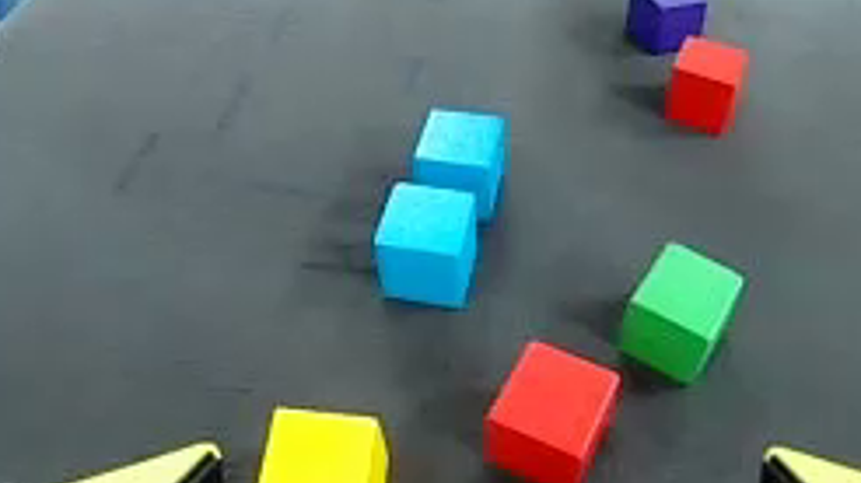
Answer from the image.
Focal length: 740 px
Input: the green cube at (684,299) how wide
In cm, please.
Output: Around 3.2 centimeters across.
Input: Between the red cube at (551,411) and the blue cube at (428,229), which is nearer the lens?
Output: The red cube is nearer.
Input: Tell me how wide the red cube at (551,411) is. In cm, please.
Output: roughly 3.0 centimeters
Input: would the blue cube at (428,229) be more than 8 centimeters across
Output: No.
